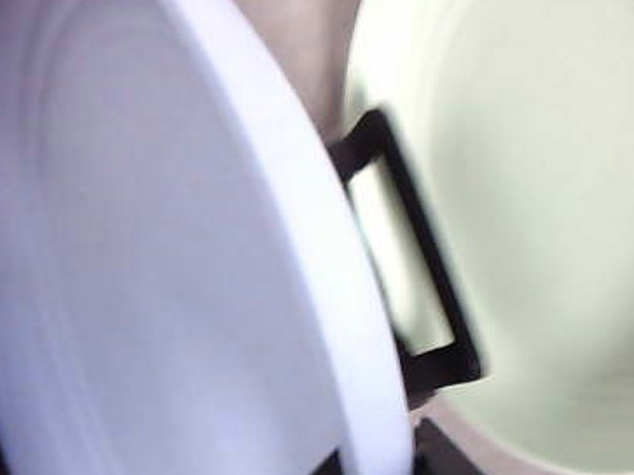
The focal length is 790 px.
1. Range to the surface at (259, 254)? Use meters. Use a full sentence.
The distance from the camera to the surface at (259, 254) is 0.149 m.
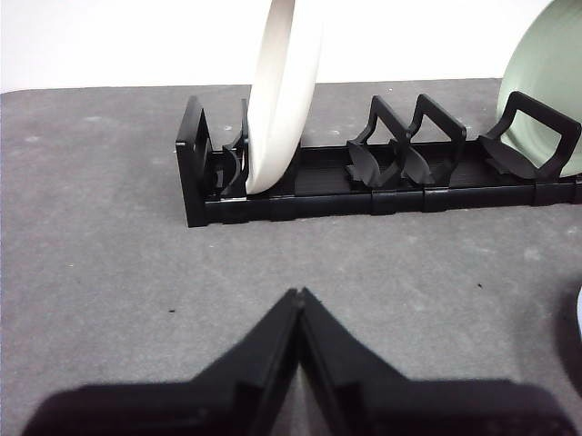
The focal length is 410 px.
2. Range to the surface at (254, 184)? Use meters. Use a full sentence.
The distance from the camera to the surface at (254, 184) is 0.333 m.
